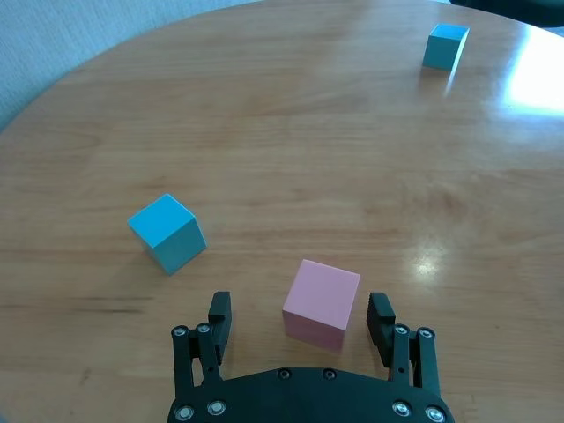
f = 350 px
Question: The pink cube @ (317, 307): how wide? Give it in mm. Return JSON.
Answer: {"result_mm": 29}

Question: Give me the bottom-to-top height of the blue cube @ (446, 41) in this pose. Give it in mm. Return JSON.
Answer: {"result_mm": 31}

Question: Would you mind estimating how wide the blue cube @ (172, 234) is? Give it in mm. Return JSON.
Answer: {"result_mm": 32}

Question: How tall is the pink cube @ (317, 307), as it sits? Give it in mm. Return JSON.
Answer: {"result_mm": 32}

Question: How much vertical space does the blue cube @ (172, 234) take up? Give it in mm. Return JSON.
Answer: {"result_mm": 31}

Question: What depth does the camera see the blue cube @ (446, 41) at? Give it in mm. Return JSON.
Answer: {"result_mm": 327}

